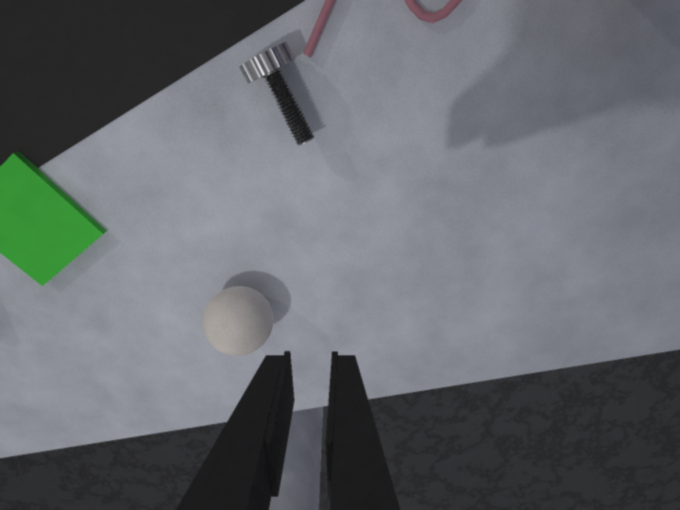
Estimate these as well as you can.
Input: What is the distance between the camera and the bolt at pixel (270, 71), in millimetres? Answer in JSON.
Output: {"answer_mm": 177}
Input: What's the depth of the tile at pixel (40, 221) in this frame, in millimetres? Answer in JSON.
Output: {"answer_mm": 228}
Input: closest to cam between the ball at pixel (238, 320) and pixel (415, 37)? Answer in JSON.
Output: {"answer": "pixel (415, 37)"}
